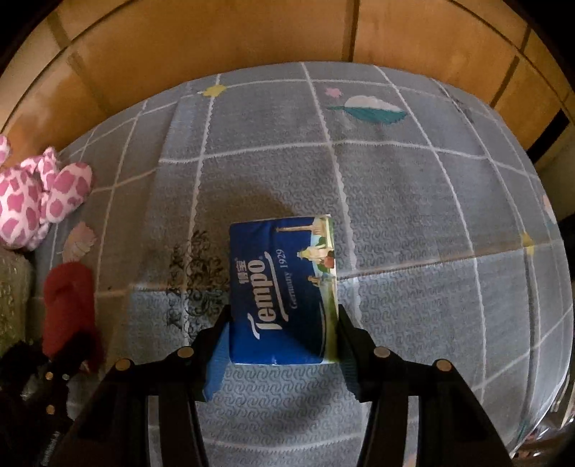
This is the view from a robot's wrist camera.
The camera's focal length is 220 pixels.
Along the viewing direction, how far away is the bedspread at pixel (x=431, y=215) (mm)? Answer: About 136 millimetres.
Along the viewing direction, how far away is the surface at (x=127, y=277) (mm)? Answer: About 133 millimetres.
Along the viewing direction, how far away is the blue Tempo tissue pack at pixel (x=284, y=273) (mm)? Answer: About 101 millimetres.
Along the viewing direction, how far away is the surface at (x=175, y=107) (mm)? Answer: About 187 millimetres.
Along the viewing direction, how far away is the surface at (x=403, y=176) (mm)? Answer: About 147 millimetres.
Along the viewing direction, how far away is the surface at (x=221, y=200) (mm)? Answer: About 148 millimetres.
